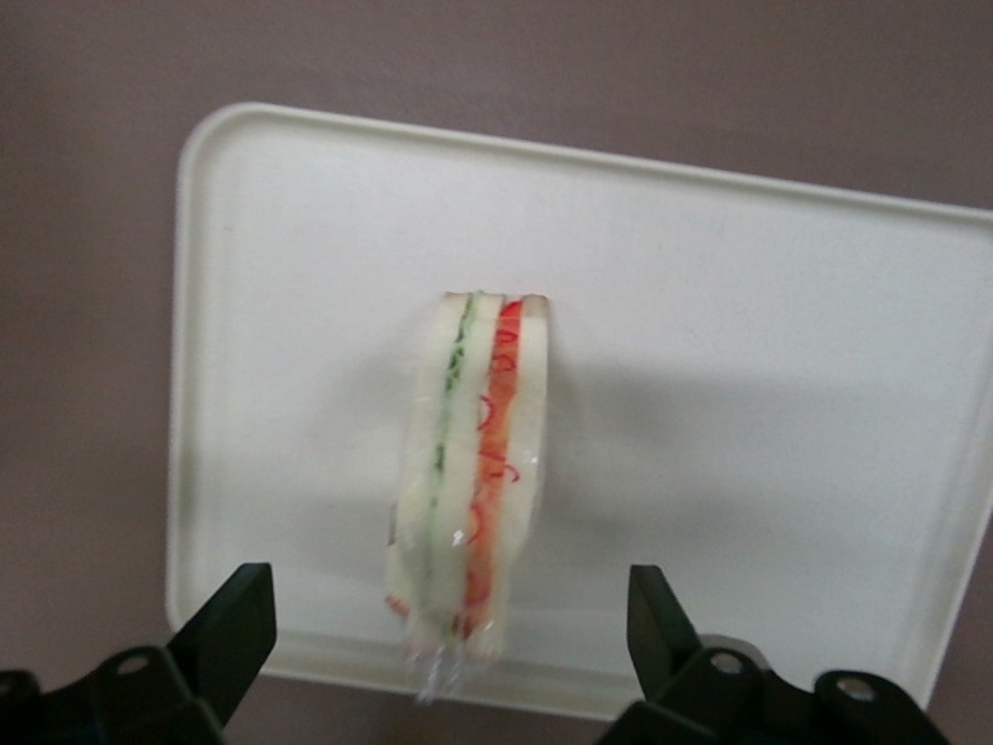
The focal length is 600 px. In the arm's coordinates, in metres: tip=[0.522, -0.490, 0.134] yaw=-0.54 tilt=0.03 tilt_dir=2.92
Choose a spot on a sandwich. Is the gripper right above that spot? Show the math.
Sandwich: pixel (466, 483)
Spot straight below the gripper: (467, 511)
Error right in the picture ≈ -0.001 m
Error up in the picture ≈ 0.008 m
Picture right, in the arm's axes = (cos(yaw), sin(yaw)) = (cos(-0.54), sin(-0.54)) = (0.858, -0.514)
Picture up, in the arm's axes = (-sin(yaw), cos(yaw)) = (0.514, 0.858)
Move = error right × picture right + error up × picture up = -0.001 × (0.858, -0.514) + 0.008 × (0.514, 0.858) = (0.003, 0.007) m
Goal = tip + move = (0.522, -0.490) + (0.003, 0.007) = (0.525, -0.483) m
Distance to move = √(0.003² + 0.007²) = 0.008 m
Lined up (within 0.02 m)? 0.008 < 0.02, so yes
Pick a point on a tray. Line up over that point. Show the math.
Tray: pixel (745, 311)
Spot straight below the gripper: (467, 511)
Error right in the picture ≈ 0.120 m
Error up in the picture ≈ 0.062 m
Picture right, in the arm's axes = (cos(yaw), sin(yaw)) = (cos(-0.54), sin(-0.54)) = (0.858, -0.514)
Picture up, in the arm's axes = (-sin(yaw), cos(yaw)) = (0.514, 0.858)
Move = error right × picture right + error up × picture up = 0.120 × (0.858, -0.514) + 0.062 × (0.514, 0.858) = (0.135, -0.008) m
Goal = tip + move = (0.522, -0.490) + (0.135, -0.008) = (0.657, -0.498) m
Distance to move = √(0.135² + (-0.008)²) = 0.135 m
Already lined up (within 0.02 m)? 0.135 ≥ 0.02, so no
